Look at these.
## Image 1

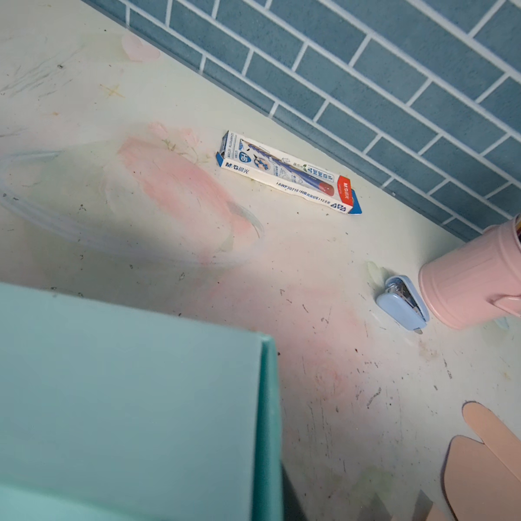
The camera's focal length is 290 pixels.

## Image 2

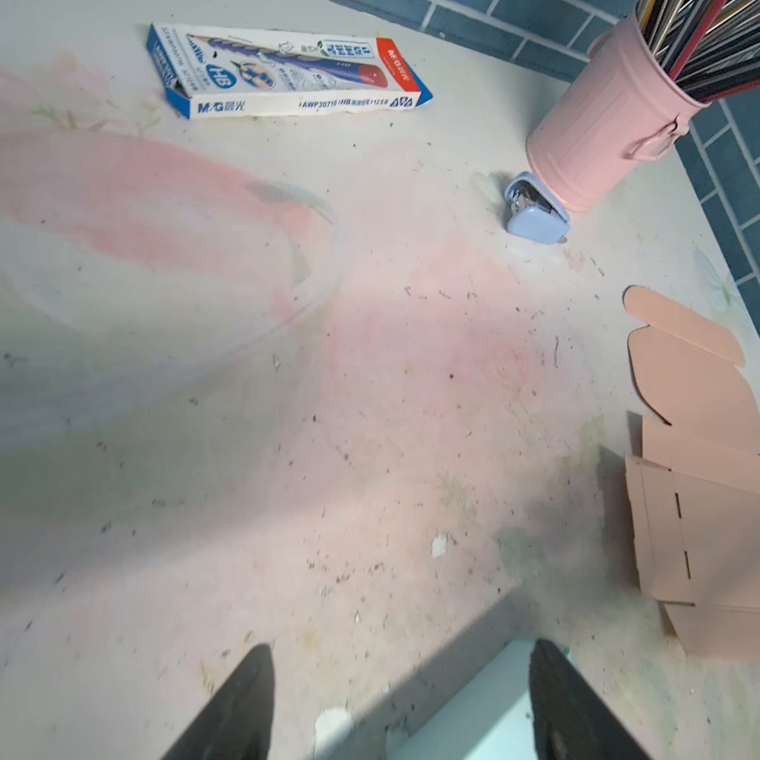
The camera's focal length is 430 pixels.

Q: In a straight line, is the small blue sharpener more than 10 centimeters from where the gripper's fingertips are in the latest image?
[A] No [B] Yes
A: B
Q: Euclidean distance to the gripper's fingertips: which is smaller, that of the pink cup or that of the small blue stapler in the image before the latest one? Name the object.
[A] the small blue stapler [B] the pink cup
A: A
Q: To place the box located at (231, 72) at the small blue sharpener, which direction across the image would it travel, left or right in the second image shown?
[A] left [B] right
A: B
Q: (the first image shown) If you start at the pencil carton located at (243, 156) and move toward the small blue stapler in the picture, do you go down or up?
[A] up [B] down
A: B
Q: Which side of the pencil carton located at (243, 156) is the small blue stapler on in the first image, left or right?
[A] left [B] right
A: B
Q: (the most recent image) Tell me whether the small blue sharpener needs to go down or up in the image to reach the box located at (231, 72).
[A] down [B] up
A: B
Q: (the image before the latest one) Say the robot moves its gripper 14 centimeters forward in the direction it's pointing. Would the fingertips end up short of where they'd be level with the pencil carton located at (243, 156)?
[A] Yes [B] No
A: A
